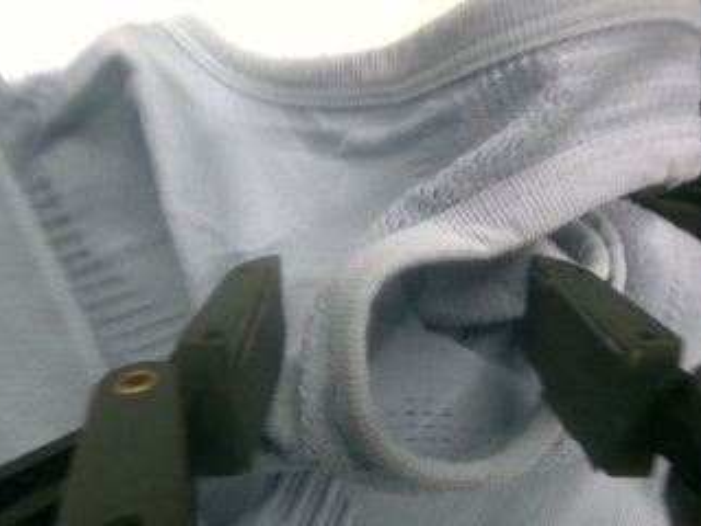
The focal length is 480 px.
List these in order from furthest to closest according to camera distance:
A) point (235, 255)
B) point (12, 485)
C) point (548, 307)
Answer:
point (235, 255) > point (548, 307) > point (12, 485)

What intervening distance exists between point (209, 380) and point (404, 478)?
44 mm

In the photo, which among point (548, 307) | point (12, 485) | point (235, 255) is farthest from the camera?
point (235, 255)

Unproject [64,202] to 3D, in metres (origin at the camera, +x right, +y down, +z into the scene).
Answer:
(-0.086, -0.018, 0.143)

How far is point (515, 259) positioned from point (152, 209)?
0.106m

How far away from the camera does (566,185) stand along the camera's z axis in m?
0.094

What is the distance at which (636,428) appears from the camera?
0.068 metres

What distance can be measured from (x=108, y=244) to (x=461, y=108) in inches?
4.26

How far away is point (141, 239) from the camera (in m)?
0.144

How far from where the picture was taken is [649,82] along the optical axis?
98 millimetres

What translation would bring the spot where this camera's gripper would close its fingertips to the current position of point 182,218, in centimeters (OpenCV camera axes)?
(-5.6, -2.0, 1.6)

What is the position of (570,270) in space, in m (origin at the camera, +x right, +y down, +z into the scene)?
(0.041, 0.001, 0.088)

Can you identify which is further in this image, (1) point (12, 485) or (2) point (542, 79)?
(2) point (542, 79)

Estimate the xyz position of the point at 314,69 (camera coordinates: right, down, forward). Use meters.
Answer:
(-0.010, -0.056, 0.136)

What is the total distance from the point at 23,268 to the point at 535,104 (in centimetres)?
13.4

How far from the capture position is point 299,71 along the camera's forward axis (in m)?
0.140

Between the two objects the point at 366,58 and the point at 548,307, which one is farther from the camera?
the point at 366,58

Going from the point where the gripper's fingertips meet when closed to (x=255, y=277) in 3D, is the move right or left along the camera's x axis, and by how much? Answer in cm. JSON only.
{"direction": "left", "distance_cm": 2.9}

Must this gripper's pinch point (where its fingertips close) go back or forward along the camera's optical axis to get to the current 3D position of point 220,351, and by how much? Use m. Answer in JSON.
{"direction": "back", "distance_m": 0.045}

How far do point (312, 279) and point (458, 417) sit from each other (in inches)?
2.30

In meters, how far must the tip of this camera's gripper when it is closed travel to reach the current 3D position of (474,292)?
0.018

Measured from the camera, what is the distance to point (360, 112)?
0.434ft

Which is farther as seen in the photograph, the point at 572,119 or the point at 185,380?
the point at 572,119

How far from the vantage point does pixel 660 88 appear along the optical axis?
0.321 feet

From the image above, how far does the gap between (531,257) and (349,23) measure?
0.218 metres

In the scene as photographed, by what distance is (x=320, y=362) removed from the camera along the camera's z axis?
0.088 metres

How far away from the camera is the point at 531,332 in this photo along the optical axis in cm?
9.1
